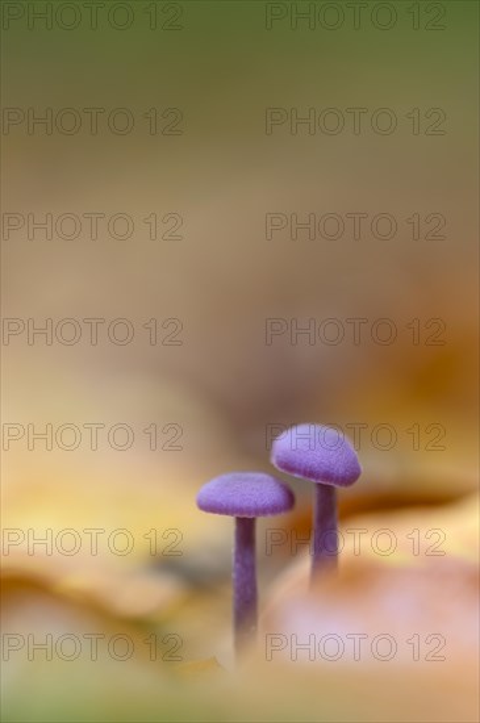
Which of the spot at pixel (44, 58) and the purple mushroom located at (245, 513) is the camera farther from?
spot at pixel (44, 58)
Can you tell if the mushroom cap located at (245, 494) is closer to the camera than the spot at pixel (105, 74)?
Yes.
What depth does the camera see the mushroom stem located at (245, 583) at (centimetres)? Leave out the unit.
22.4
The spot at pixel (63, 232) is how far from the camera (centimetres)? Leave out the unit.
25.4
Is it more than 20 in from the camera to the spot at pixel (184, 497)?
No.
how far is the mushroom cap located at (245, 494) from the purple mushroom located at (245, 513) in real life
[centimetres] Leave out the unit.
0.4
